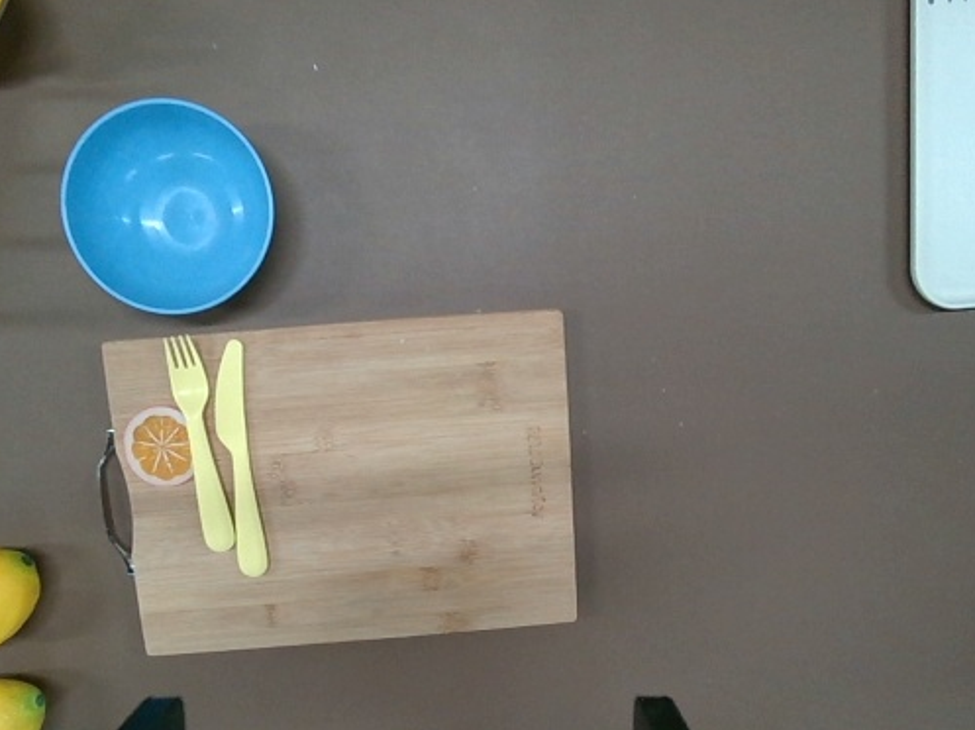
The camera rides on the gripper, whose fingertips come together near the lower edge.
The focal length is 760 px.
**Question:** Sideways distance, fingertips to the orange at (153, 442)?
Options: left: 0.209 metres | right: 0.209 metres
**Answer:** left: 0.209 metres

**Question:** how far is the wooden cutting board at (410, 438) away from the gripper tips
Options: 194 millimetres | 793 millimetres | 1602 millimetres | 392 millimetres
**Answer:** 392 millimetres

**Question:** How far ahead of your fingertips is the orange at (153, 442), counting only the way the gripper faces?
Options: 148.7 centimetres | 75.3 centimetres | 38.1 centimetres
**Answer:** 38.1 centimetres

